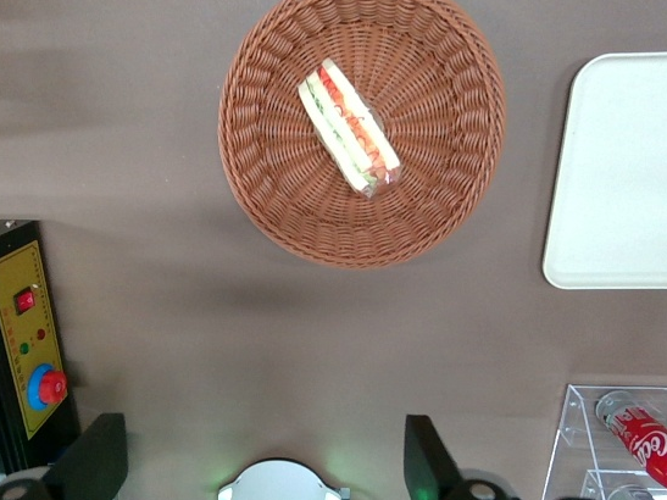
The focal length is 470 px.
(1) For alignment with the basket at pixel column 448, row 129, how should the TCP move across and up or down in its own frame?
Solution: right 0.17 m and up 0.14 m
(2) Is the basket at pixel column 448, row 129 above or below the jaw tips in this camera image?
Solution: above
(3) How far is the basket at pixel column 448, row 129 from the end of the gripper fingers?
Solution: 0.45 m
